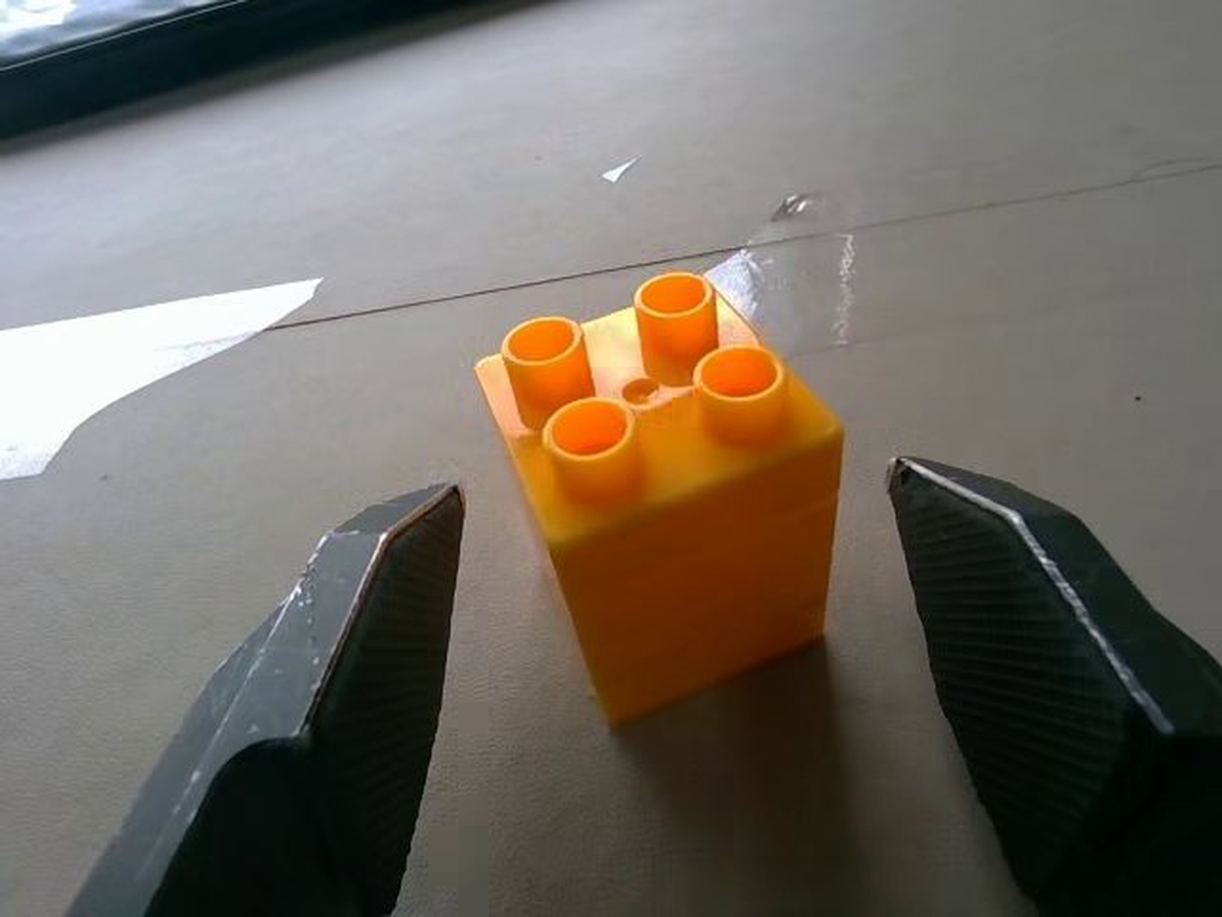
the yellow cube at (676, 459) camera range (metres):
0.081
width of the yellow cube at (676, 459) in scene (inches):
1.4
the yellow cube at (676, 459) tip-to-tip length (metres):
0.052
